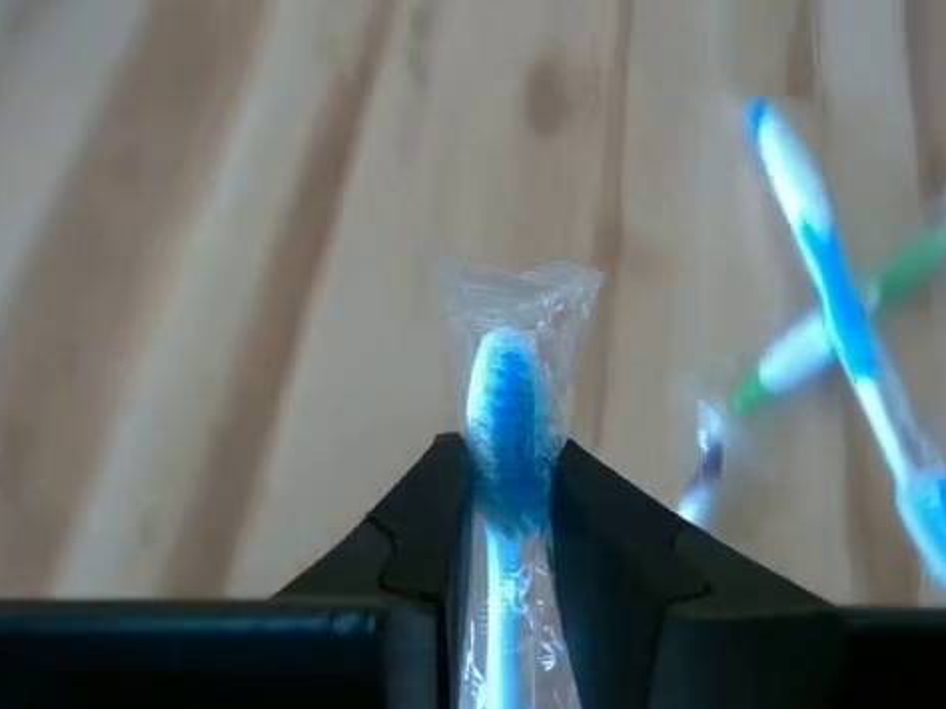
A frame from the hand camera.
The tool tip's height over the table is 8.2 cm.
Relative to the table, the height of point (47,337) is 0.0 cm.
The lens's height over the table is 18.9 cm.
